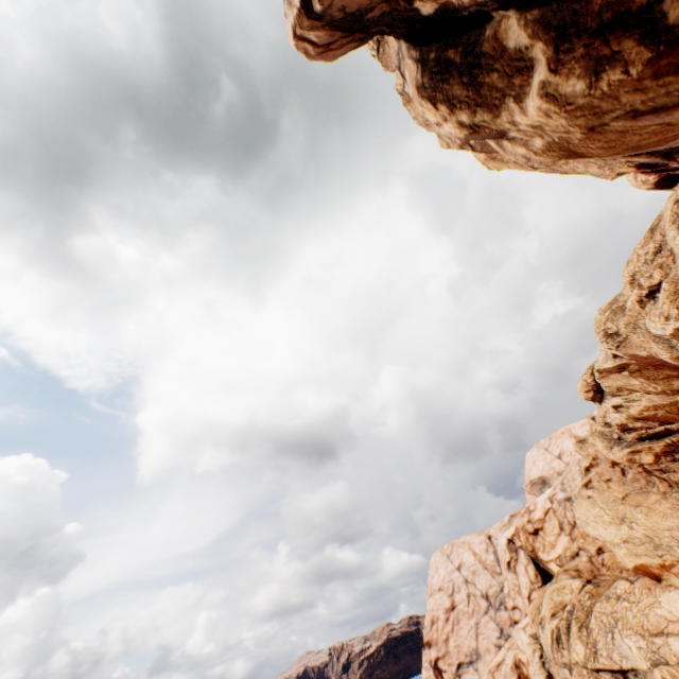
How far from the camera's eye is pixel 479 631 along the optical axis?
75625 millimetres

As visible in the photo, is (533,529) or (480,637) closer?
(533,529)

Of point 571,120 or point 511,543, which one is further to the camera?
point 511,543

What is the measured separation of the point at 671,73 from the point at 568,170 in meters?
16.3

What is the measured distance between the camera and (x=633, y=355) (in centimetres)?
2592

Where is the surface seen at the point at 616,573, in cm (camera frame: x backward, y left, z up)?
(-4469, -3652, -3079)

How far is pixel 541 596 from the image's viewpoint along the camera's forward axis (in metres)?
50.2

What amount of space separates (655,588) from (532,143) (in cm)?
5427

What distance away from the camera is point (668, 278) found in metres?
18.1

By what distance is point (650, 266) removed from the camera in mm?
20172

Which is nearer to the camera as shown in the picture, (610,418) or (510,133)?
(510,133)

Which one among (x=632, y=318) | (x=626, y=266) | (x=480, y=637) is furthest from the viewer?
(x=480, y=637)

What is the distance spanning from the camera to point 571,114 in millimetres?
4887

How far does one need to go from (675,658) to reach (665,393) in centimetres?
2591

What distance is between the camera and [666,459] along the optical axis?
31750 mm

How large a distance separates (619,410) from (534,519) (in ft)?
132

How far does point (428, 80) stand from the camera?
6.78 meters

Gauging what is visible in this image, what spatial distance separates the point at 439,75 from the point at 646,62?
3514 mm

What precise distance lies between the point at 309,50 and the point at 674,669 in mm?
54166

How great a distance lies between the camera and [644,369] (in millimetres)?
28391

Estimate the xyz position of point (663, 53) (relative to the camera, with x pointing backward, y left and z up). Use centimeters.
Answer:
(-395, -377, 333)

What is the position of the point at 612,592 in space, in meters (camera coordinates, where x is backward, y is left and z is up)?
(-40.19, -32.34, -29.95)

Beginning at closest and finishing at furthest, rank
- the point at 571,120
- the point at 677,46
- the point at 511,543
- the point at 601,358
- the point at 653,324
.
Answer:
the point at 677,46
the point at 571,120
the point at 653,324
the point at 601,358
the point at 511,543
